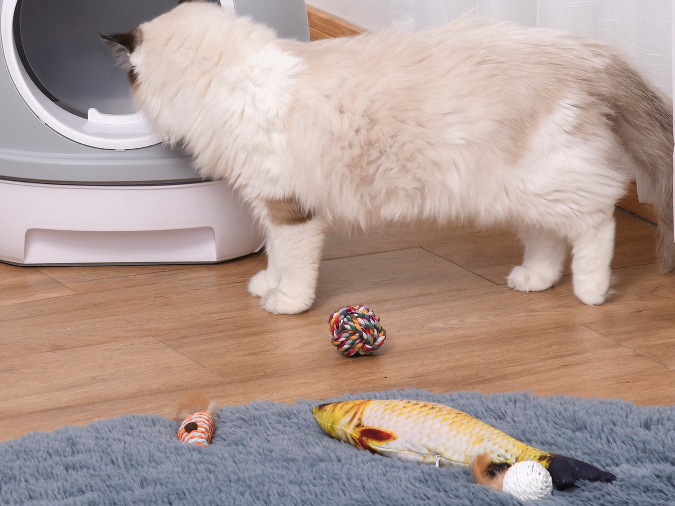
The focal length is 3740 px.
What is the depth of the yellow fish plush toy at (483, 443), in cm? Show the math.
Edge pixels: (324, 404), (574, 485)
Physical size ≈ 24.5 cm
Size in the image = √((574 - 324)² + (485 - 404)²) = 263 px
Distance from the camera = focal length × physical size / size in the image = 3740 × 24.5 / 263 = 348.4 cm
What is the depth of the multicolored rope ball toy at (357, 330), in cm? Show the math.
Edge pixels: (329, 330), (385, 330)
Physical size ≈ 5.5 cm
Size in the image = 385 - 329 = 56 px
Distance from the camera = focal length × physical size / size in the image = 3740 × 5.5 / 56 = 367.3 cm
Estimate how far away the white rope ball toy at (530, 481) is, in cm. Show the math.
Edge pixels: (502, 481), (552, 481)
Physical size ≈ 4.6 cm
Size in the image = 552 - 502 = 50 px
Distance from the camera = focal length × physical size / size in the image = 3740 × 4.6 / 50 = 344.1 cm
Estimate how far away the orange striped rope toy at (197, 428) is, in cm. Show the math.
Edge pixels: (177, 431), (213, 431)
Physical size ≈ 3.4 cm
Size in the image = 213 - 177 = 36 px
Distance from the camera = focal length × physical size / size in the image = 3740 × 3.4 / 36 = 353.2 cm
